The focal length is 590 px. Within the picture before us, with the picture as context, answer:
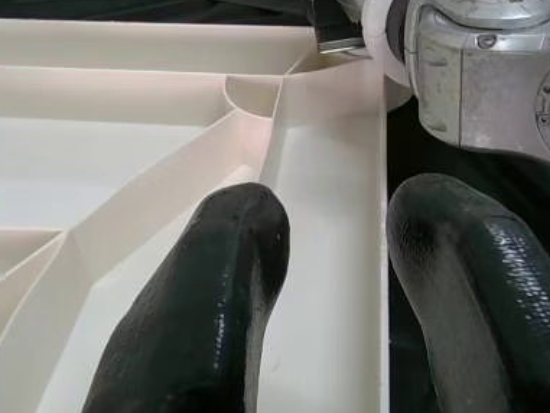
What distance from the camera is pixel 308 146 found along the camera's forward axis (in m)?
0.27

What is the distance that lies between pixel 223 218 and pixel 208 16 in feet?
1.12

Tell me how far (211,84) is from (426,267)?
0.685 ft

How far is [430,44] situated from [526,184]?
0.11 metres

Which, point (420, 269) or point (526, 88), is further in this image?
point (526, 88)

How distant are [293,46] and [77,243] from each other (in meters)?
0.15

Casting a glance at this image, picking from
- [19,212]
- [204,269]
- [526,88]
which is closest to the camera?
[204,269]

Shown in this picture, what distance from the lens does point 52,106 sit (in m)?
0.29

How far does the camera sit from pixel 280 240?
0.09m

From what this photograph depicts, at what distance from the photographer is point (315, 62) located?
0.29m

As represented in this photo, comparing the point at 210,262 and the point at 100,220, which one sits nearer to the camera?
the point at 210,262

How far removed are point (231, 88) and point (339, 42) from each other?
5.7cm

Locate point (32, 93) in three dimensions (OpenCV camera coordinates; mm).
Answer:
(-125, -58, 291)

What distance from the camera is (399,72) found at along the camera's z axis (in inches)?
8.88

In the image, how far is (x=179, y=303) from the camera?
2.57 inches

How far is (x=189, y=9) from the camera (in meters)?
0.40

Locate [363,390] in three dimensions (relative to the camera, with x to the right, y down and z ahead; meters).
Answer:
(0.026, 0.055, 0.177)

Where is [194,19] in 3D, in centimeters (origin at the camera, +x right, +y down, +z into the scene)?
(-5.6, -13.0, 38.8)

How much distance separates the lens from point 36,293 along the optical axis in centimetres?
19.0

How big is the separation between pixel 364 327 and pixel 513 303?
133 millimetres

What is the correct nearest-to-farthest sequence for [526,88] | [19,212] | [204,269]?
1. [204,269]
2. [526,88]
3. [19,212]

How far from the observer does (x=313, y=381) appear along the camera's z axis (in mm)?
182
